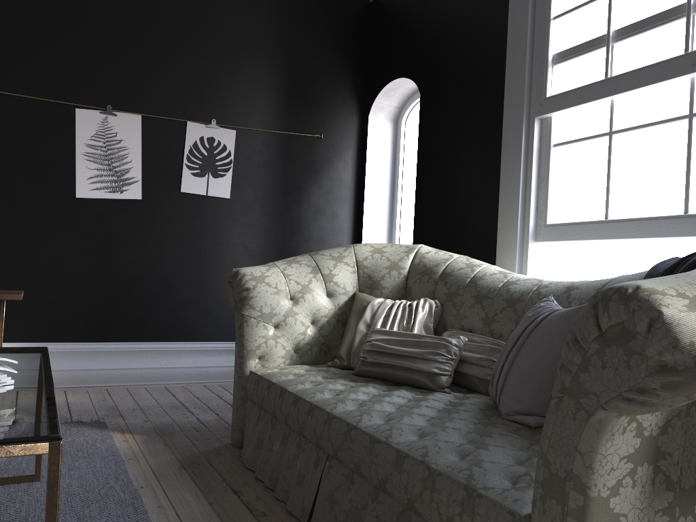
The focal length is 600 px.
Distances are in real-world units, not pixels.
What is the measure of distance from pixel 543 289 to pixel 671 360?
1.75m

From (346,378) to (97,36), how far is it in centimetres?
341

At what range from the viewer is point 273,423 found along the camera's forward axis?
2.72 meters

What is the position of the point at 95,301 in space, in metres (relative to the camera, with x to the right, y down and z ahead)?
(-1.90, 0.21, 4.54)

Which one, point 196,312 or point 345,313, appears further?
point 196,312

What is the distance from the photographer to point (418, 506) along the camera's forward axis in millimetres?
1675

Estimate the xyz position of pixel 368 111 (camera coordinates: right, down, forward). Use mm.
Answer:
(189, -1477, 5497)

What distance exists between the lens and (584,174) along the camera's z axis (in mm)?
3254

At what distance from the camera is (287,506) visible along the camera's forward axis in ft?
7.70

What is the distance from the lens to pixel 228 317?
198 inches

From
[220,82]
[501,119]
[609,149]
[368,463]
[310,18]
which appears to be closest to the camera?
[368,463]

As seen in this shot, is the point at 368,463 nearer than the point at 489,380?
Yes

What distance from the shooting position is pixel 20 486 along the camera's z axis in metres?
2.44

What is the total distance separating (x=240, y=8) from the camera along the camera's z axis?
5.02 m

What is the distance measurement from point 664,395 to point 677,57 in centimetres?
227

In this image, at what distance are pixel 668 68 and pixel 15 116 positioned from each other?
162 inches

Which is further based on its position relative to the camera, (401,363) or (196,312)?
(196,312)

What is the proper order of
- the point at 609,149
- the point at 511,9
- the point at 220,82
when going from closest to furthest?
the point at 609,149 → the point at 511,9 → the point at 220,82

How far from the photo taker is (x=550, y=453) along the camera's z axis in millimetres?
1248

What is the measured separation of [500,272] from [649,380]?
2.06m

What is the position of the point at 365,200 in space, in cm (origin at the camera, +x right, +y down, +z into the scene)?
(16, -66, 549)

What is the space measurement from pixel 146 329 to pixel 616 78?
12.0 ft

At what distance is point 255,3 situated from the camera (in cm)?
507
